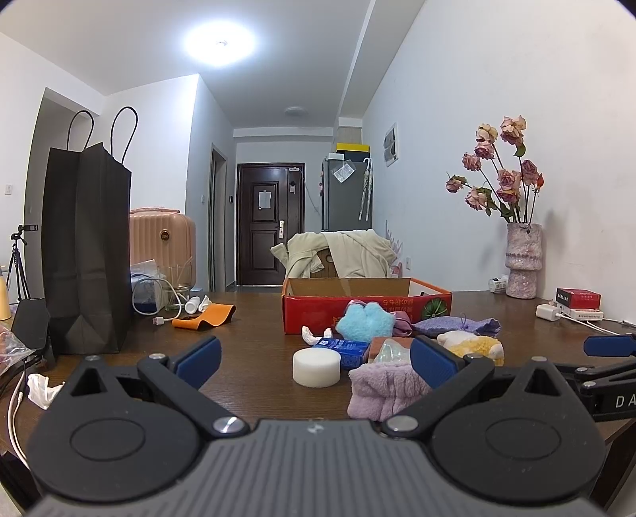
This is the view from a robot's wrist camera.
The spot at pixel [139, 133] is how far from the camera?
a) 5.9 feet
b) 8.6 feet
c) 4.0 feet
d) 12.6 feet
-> b)
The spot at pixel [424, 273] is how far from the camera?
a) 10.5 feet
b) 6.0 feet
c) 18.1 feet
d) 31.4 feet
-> b)
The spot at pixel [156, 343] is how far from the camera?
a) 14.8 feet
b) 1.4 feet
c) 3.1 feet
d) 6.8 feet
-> b)
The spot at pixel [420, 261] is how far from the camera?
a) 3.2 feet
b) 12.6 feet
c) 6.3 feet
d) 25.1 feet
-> c)
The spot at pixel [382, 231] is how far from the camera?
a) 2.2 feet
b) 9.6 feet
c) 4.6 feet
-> b)
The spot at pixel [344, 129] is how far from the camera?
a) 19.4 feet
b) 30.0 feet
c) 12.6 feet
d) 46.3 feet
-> c)
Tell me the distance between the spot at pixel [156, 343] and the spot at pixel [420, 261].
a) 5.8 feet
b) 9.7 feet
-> a)
